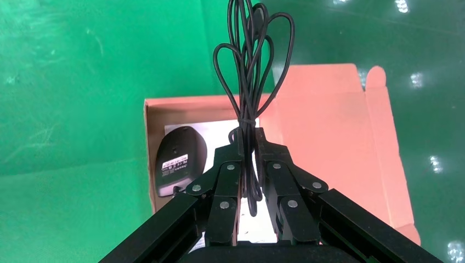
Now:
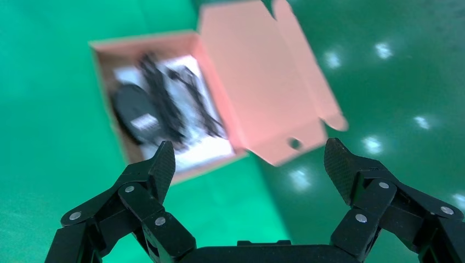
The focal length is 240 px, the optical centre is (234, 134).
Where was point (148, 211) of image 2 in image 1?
on the gripper
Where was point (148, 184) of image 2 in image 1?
on the gripper
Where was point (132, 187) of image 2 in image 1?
on the gripper
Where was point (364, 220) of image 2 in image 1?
on the gripper
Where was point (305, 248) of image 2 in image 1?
on the gripper
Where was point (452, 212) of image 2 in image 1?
on the gripper
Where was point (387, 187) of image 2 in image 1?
on the gripper
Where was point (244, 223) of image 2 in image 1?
out of view
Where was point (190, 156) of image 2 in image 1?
hidden
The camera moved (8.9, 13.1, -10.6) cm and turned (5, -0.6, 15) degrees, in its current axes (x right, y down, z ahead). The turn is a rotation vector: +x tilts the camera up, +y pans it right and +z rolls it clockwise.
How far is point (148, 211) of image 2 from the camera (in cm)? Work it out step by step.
In image 1: it moves with the camera, so can't triangulate
Depth ≈ 8.6 cm
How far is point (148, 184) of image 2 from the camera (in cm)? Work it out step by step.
In image 1: it moves with the camera, so can't triangulate
Depth ≈ 10.8 cm
